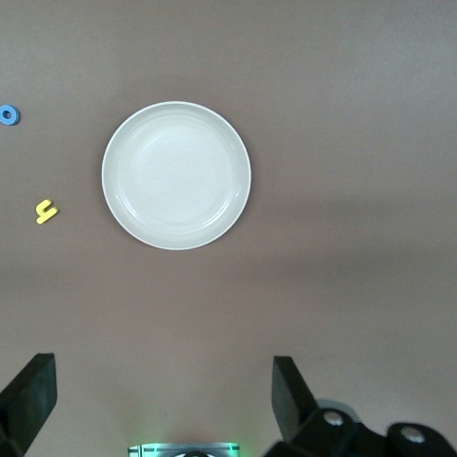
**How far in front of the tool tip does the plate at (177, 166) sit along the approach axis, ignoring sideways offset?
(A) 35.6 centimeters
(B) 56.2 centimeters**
A

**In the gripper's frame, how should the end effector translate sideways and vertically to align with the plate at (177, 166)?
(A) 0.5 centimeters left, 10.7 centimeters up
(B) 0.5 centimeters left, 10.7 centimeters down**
A

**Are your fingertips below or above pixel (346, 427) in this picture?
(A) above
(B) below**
A

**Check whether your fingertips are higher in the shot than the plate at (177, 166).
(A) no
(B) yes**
A

